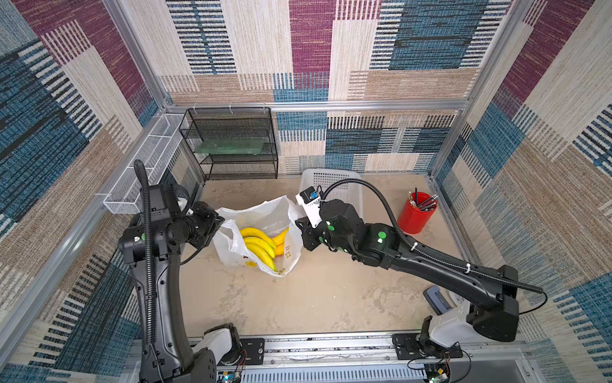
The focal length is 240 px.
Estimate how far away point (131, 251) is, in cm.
39.0
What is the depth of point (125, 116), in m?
0.76
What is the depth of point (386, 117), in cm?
103.8
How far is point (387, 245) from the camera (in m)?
0.48
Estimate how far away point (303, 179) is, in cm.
108.4
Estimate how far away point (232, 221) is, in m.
0.67
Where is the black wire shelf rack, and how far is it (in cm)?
(231, 132), 119.7 cm
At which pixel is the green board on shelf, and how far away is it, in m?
(232, 146), 0.963 m
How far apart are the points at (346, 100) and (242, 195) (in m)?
0.63
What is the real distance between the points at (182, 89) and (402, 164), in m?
1.04
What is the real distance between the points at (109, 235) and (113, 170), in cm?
18.7
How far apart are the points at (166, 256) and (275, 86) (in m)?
0.74
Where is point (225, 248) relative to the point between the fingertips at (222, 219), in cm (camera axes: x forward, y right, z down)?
2.3, -0.2, 8.5
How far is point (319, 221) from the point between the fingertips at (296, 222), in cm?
10.2
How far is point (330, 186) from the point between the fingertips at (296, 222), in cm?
17.9
